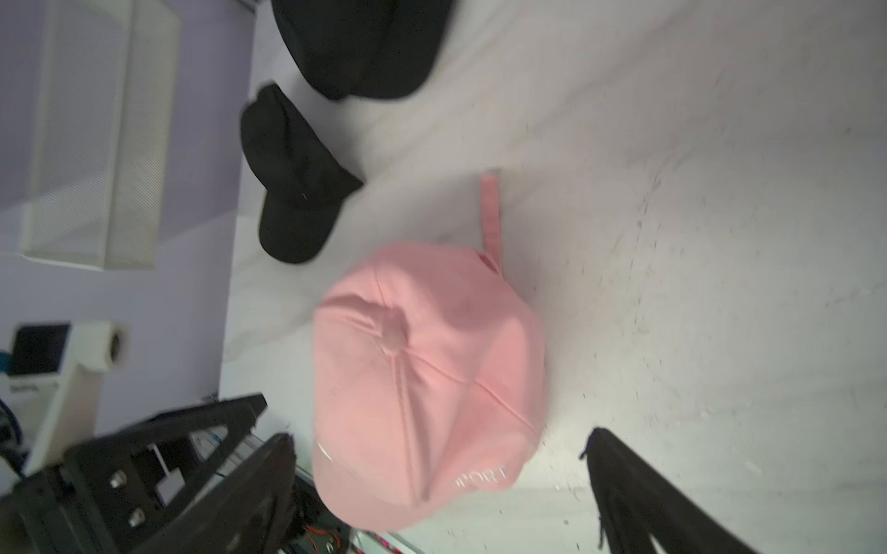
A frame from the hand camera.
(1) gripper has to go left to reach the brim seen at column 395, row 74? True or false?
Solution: true
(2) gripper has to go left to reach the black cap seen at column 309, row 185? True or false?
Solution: true
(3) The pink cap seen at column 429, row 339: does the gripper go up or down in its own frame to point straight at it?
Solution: down
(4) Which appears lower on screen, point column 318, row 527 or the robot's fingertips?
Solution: point column 318, row 527
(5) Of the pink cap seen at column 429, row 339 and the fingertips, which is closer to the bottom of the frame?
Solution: the fingertips
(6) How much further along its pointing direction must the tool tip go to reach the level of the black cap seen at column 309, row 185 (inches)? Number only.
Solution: 12.8
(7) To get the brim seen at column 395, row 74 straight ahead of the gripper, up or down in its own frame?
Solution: up
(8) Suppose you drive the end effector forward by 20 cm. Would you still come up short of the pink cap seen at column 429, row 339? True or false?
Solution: false
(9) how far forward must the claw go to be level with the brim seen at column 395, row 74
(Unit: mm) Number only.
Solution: 374
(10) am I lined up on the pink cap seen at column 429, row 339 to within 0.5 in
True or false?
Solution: false
